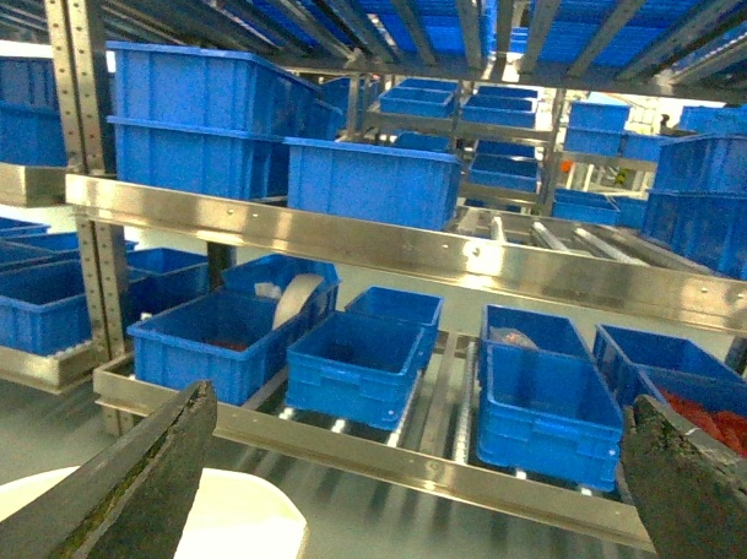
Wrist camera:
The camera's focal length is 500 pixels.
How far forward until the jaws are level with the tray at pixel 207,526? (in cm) 8.8 cm in the pointing direction.
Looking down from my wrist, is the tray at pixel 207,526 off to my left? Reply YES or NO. YES
